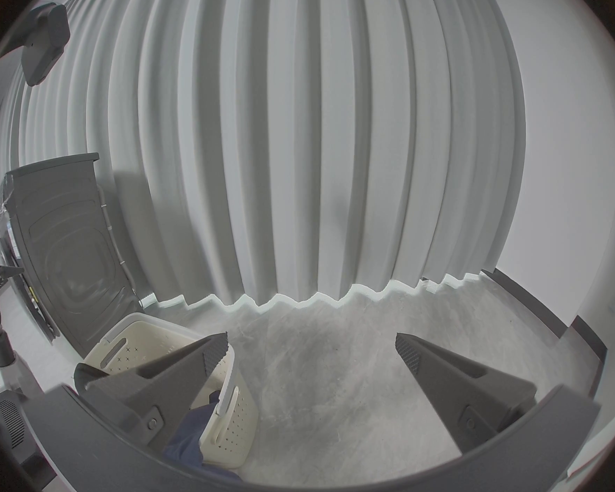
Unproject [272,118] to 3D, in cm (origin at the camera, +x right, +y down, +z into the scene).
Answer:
(-13.4, -49.1, 60.1)

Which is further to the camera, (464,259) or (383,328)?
(464,259)

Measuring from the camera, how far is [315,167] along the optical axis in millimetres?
690

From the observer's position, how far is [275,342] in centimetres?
71.3

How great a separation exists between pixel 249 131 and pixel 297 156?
0.200 metres

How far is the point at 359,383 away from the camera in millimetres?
532

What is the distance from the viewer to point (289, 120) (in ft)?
1.880

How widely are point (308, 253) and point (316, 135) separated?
0.503 meters

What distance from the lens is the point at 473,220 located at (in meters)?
0.822

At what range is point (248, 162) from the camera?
0.621 metres

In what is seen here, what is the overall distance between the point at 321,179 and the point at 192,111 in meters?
0.568

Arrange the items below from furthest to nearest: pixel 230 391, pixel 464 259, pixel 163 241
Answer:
pixel 464 259, pixel 163 241, pixel 230 391

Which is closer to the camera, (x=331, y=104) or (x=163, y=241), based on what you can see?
(x=331, y=104)

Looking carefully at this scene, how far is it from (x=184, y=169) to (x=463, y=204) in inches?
53.01

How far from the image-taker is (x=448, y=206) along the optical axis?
77.4cm

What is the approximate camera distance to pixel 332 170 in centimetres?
69.0

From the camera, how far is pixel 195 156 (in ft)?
1.849

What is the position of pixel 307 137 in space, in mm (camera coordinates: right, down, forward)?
(-1, -407, 617)

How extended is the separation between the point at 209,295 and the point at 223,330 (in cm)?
27.6

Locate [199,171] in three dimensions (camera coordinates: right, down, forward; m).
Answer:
(-0.407, -0.281, 0.593)

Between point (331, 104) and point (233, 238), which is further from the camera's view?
point (233, 238)

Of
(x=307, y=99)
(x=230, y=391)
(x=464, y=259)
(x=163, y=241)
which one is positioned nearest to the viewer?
(x=230, y=391)

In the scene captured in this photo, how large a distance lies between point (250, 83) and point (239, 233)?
1.958 ft
